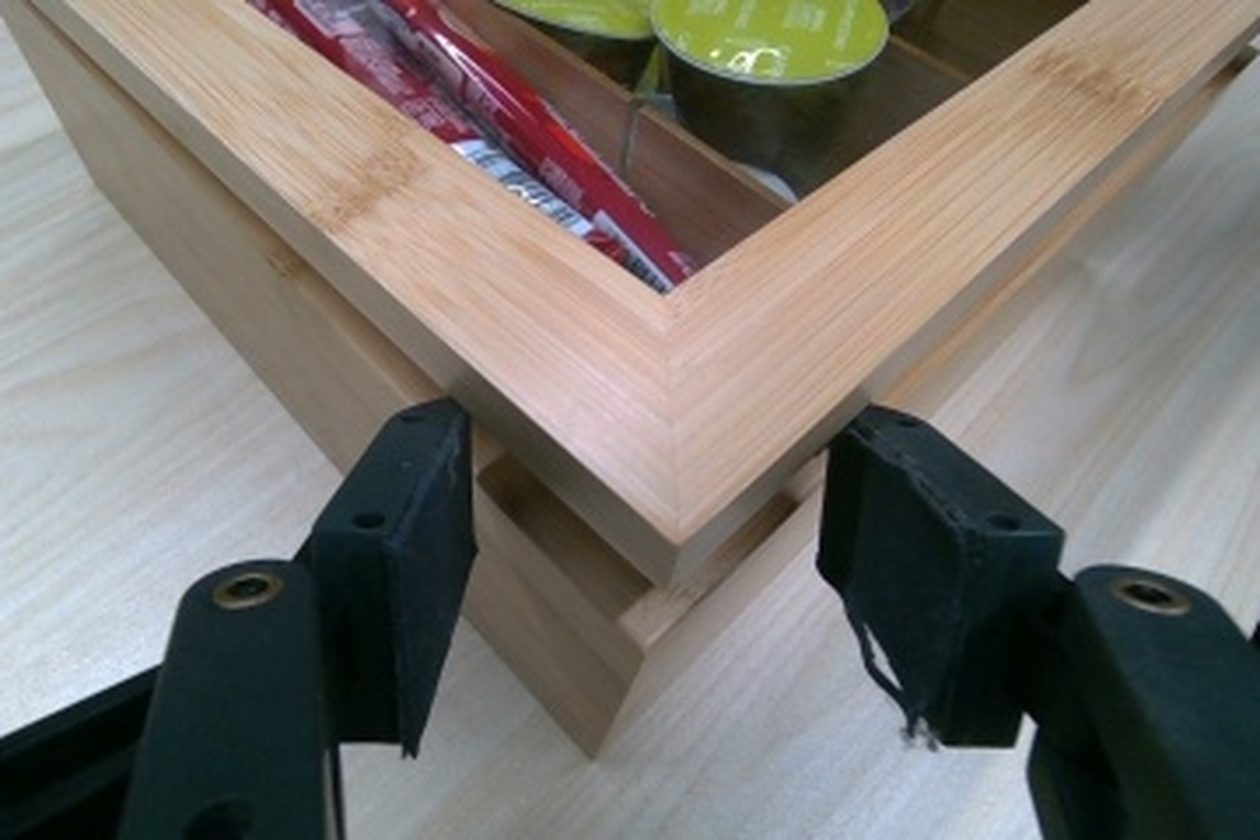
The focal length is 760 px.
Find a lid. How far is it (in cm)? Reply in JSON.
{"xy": [782, 43], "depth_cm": 16.4}
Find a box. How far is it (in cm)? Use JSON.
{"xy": [390, 285], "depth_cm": 9.0}
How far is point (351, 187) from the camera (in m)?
0.10
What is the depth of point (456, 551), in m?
0.09
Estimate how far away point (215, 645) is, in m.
0.06
